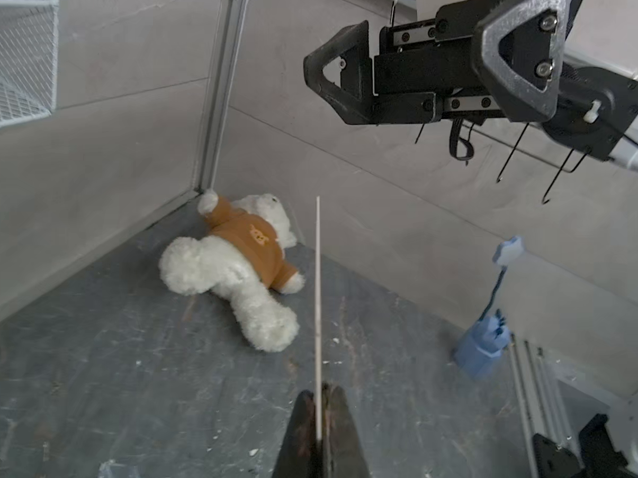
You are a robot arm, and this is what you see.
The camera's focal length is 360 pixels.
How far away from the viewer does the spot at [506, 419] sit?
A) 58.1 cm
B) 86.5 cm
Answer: A) 58.1 cm
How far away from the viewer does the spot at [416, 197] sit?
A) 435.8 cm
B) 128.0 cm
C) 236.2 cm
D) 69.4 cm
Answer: D) 69.4 cm
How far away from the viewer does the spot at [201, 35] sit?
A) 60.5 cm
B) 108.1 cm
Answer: A) 60.5 cm
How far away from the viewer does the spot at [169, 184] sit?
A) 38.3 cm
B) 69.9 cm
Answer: B) 69.9 cm
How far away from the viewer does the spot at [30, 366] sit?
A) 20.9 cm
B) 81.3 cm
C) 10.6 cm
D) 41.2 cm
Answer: D) 41.2 cm
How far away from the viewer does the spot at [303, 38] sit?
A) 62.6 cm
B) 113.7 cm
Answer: A) 62.6 cm
